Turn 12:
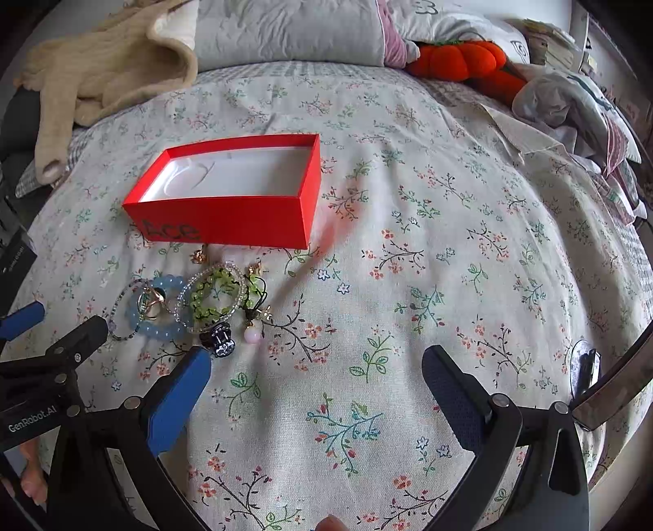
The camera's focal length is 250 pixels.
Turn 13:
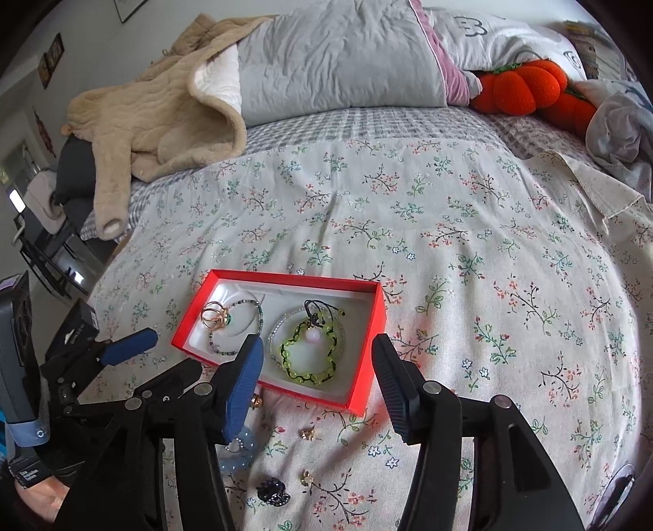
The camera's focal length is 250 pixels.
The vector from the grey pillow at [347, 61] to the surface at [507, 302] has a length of 63.5 cm.
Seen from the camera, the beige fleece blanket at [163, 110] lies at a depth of 66.2 cm.
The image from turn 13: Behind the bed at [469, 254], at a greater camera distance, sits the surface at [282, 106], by 35.3 cm.
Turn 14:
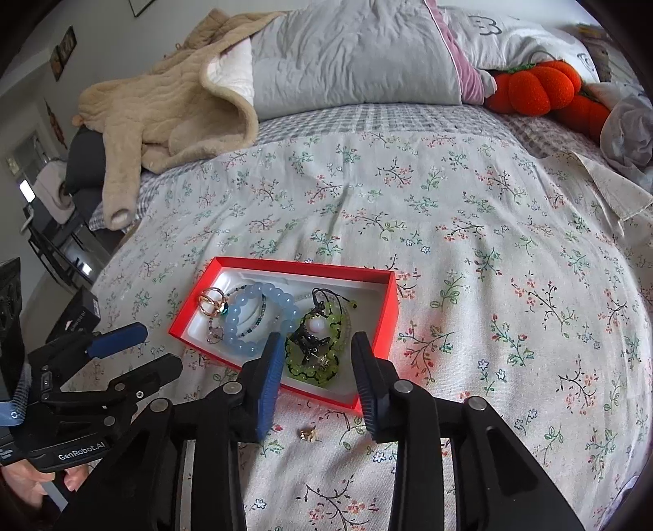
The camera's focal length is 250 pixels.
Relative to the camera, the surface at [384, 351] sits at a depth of 16.0 cm.
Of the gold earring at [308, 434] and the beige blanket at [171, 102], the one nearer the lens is the gold earring.
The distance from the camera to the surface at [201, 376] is 21.9 cm.
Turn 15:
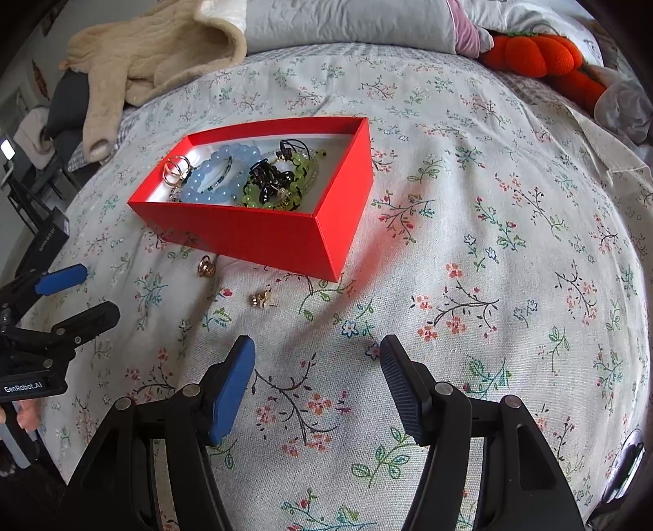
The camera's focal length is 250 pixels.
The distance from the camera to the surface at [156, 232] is 19.5 cm.
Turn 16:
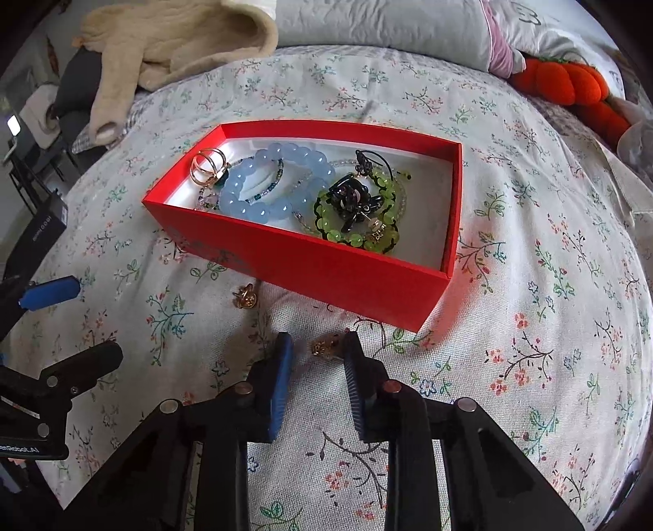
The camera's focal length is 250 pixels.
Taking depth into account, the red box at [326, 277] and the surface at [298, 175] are 7.3 cm apart.
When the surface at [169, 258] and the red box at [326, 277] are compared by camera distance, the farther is the surface at [169, 258].
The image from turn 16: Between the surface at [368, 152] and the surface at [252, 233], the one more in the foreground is the surface at [252, 233].
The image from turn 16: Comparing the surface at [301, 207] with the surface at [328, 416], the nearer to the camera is the surface at [328, 416].
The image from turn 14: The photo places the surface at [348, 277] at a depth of 18.4 cm.
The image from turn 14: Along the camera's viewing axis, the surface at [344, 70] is 47.8 cm out.
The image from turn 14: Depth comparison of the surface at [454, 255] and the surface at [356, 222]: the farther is the surface at [356, 222].
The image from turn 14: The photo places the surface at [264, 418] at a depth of 6.8 cm.
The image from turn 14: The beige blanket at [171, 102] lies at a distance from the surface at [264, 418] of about 107.9 cm.
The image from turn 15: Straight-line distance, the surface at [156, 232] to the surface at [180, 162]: 7.1 cm.
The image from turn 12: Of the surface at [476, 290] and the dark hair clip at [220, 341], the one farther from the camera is the surface at [476, 290].
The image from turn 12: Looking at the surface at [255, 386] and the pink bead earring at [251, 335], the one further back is the pink bead earring at [251, 335].
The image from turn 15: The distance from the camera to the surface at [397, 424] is 10.4 cm.
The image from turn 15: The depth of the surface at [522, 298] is 12.1 cm.
